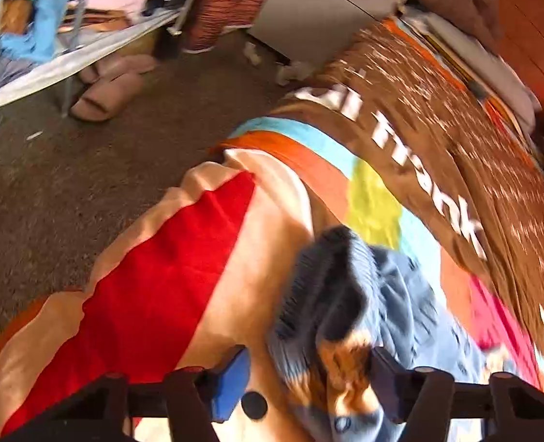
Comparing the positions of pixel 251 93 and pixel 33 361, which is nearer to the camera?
pixel 33 361

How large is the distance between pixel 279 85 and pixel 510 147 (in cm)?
78.7

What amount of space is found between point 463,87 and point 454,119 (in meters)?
0.43

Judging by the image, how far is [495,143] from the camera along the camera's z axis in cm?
77.9

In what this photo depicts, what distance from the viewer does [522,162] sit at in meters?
0.88

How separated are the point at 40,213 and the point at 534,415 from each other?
2.407ft

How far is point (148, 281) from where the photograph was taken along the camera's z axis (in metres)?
0.16

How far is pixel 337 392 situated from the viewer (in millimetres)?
131

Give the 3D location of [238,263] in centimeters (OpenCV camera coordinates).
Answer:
(-1.8, 2.2, 18.6)

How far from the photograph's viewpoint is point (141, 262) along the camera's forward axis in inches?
6.64

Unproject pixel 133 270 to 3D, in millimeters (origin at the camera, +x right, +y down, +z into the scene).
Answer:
(-68, 22, 165)

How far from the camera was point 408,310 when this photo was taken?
17.0 cm

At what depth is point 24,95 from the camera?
0.53m

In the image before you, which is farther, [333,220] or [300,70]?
[300,70]

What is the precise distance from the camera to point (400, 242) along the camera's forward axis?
30.0 centimetres

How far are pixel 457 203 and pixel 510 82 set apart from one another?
1091 millimetres

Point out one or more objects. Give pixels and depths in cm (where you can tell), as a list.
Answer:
- brown carpet floor (64,202): 61.8 cm
- dark ribbed cuff (335,280): 16.0 cm
- cluttered clothes rack (40,14)

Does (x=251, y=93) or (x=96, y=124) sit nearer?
(x=96, y=124)
